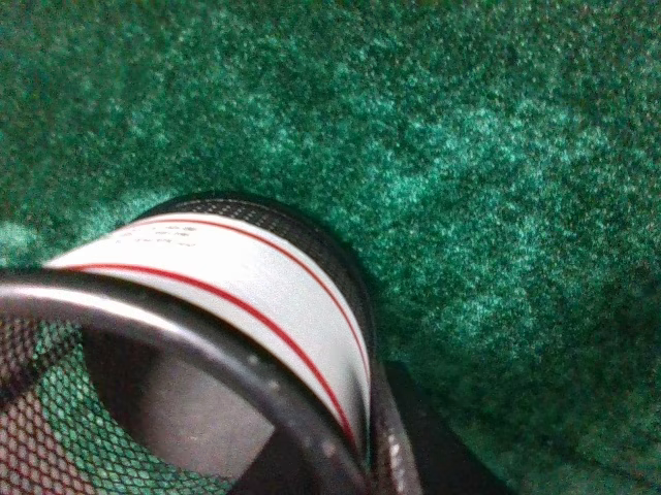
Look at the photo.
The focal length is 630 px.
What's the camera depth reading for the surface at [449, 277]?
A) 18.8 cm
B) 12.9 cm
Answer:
A
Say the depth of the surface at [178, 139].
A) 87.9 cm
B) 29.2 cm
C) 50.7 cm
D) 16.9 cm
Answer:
D
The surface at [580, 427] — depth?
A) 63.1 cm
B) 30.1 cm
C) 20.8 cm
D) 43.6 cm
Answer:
C
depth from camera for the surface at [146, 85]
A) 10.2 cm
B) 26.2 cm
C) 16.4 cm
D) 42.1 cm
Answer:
C
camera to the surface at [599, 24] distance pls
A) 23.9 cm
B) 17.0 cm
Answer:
B
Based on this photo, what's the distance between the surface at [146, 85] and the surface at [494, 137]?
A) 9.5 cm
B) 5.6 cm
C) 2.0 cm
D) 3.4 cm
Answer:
A
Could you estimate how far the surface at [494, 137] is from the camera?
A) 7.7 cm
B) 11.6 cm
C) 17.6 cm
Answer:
C
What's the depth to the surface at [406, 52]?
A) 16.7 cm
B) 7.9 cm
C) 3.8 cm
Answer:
A
